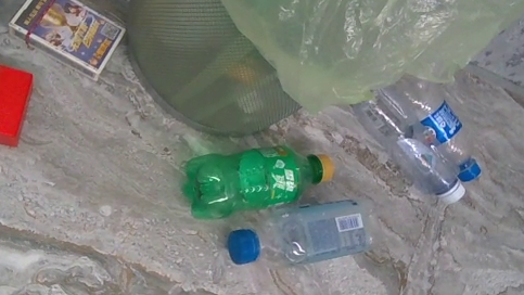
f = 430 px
Panning which way, left or right, would be a mistake if you want the blue-capped bottle located at [444, 131] centred in the shot?
=> left
To separate the blue-capped bottle located at [444, 131] from the blue cap located at [243, 241] by inserting the gripper between them, on which side of the blue cap located at [243, 241] does it enter in the image, right or left?
=> right
Along a one-metre shelf, which could you line up fewer of, end to end: the green plastic soda bottle located at [258, 178] or the blue cap located at [243, 241]?
=> the green plastic soda bottle
Suppose a gap were cut just big enough for the green plastic soda bottle located at [258, 178] to drop through. Could the blue cap located at [243, 241] be dropped through it?
=> yes
Reading the picture as a north-up map, is the blue cap located at [243, 241] further north than the blue-capped bottle located at [444, 131]?
=> no
Suppose the photo is turned upside down. Does the blue-capped bottle located at [444, 131] end up nearer the bottom than the blue cap located at [243, 241]?
=> yes
